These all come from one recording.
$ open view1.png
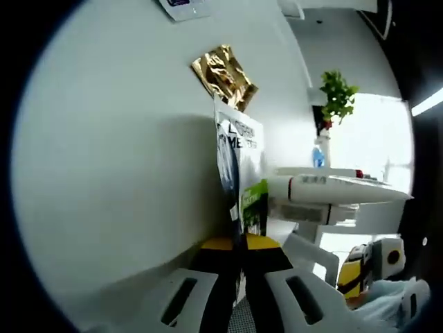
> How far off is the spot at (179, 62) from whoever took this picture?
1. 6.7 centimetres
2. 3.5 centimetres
1
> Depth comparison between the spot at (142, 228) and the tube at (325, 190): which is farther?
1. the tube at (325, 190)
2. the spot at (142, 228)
1
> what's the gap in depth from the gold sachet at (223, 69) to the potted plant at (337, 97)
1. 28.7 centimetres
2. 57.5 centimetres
2
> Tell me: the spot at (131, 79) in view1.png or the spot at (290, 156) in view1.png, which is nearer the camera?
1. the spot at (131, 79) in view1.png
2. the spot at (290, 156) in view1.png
1
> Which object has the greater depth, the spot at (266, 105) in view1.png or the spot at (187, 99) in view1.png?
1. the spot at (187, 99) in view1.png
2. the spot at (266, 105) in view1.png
2
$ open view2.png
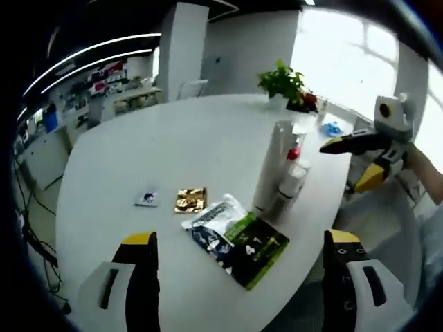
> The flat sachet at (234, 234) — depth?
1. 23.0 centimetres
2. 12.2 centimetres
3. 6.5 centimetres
1
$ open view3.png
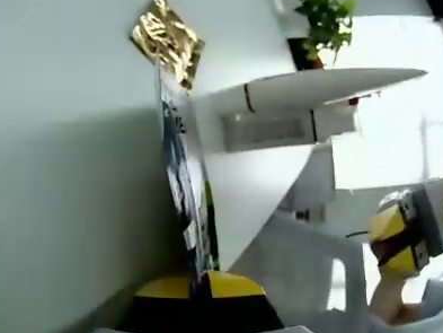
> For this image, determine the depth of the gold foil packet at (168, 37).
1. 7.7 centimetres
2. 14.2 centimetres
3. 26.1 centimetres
2
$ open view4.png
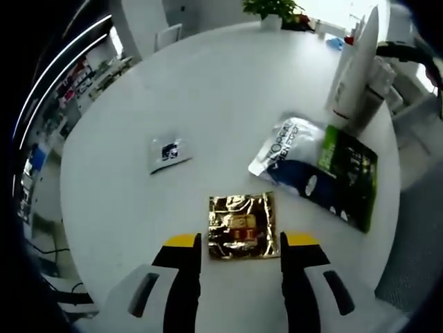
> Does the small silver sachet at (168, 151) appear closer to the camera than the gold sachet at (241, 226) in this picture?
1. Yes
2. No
2
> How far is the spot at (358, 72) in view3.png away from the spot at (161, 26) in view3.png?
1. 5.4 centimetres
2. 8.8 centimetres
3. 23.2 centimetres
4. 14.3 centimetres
4
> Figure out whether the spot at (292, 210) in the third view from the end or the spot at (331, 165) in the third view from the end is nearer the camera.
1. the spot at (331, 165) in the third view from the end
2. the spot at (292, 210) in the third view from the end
2
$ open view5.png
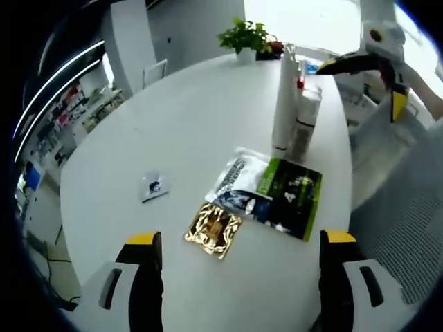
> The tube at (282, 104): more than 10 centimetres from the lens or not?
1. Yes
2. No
1
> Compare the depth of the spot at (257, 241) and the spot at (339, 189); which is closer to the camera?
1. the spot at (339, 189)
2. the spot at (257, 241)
2
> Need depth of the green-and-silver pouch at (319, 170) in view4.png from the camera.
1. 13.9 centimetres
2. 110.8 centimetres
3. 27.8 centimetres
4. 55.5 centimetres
1
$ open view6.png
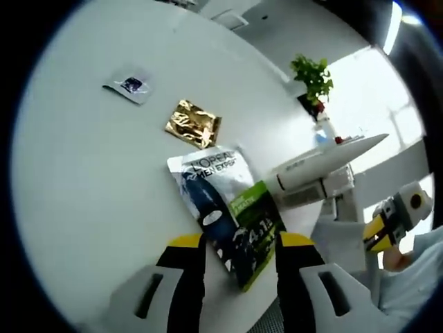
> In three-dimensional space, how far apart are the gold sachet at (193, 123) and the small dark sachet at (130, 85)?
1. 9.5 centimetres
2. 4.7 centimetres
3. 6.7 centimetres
1
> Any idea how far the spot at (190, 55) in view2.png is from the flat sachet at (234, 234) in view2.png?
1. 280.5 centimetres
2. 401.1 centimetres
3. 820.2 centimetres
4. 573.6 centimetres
1
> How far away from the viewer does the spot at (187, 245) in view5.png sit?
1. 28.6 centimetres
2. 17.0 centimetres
2
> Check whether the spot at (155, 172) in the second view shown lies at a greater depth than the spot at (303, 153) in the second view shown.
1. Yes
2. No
2
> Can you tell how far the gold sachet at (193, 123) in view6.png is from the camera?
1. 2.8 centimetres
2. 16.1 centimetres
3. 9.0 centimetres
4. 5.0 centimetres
2
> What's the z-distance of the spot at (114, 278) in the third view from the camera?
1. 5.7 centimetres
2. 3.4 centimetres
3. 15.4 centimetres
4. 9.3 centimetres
4
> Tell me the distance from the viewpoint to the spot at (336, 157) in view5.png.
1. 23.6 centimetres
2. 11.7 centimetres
1
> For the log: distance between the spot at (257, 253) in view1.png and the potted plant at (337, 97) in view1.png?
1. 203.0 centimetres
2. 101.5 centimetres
2
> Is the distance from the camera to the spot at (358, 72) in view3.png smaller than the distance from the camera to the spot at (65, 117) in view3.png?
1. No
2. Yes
1
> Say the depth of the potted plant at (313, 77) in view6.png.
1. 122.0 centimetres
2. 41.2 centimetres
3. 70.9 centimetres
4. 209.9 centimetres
3
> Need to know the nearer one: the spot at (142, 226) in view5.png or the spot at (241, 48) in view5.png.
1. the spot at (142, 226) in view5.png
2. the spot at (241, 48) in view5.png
1
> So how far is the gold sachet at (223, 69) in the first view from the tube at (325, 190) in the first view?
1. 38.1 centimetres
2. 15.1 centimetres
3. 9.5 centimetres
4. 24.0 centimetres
2
